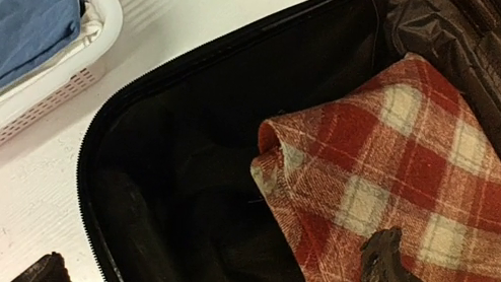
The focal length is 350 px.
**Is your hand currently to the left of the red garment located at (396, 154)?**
Yes.

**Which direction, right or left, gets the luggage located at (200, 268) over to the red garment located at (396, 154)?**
right

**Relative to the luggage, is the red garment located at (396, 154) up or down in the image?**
up

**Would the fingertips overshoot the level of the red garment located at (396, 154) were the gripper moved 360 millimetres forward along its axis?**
Yes.

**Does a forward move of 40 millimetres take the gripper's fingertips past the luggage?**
No.

